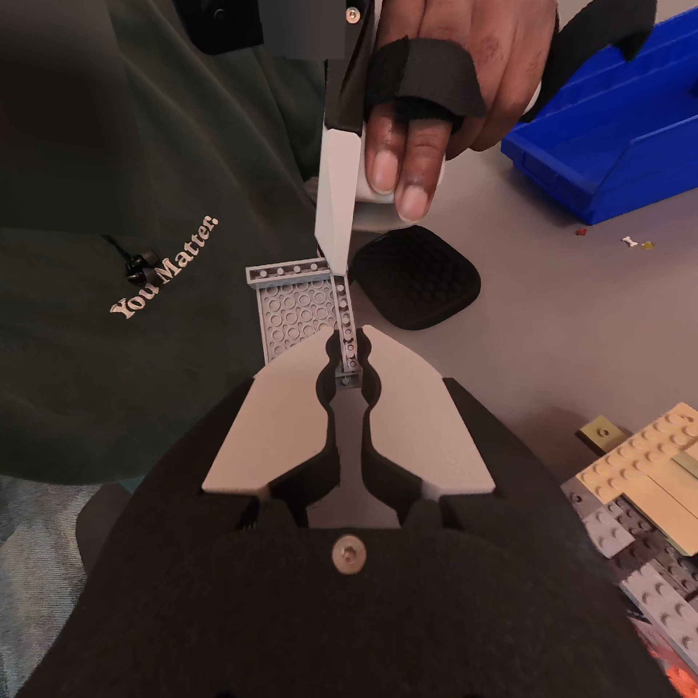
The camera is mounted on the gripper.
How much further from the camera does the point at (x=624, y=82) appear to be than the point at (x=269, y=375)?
about 315 millimeters
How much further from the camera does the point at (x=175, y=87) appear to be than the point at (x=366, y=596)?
about 213 millimeters
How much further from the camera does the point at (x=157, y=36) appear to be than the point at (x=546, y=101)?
about 88 millimeters
